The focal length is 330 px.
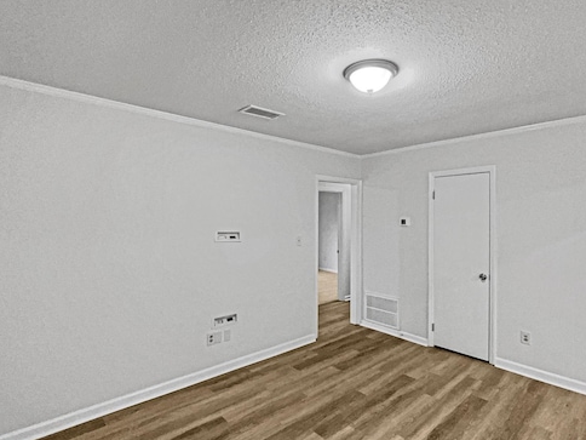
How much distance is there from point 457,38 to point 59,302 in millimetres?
3228

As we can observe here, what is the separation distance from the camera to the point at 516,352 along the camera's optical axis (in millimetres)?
3362

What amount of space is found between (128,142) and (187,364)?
2.14 meters

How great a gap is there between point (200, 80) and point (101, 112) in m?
1.00

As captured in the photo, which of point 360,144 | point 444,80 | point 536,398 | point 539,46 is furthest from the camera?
point 360,144

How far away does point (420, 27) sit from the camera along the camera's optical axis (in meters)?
1.72

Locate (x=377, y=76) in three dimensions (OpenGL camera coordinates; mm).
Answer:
(536, 892, -2116)

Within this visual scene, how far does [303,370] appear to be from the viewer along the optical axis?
11.5 feet

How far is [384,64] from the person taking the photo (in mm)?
2073

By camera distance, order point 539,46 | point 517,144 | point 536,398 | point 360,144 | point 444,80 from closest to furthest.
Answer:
point 539,46, point 444,80, point 536,398, point 517,144, point 360,144

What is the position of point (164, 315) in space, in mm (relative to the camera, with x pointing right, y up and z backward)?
(-1203, -908, -3118)

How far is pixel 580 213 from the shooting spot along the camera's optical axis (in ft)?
9.89

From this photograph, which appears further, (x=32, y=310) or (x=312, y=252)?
(x=312, y=252)

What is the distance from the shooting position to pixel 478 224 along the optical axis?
3710mm

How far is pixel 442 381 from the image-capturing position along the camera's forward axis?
10.5 feet

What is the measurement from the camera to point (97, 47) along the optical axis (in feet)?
6.64

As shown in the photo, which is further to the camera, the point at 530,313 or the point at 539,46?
the point at 530,313

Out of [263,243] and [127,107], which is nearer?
[127,107]

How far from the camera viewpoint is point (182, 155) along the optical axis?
3.30 metres

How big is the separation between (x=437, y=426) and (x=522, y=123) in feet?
9.71

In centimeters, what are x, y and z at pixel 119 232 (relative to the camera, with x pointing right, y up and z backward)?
(-148, -11, -290)

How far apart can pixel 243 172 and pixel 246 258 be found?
96 centimetres

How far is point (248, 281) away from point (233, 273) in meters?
0.23
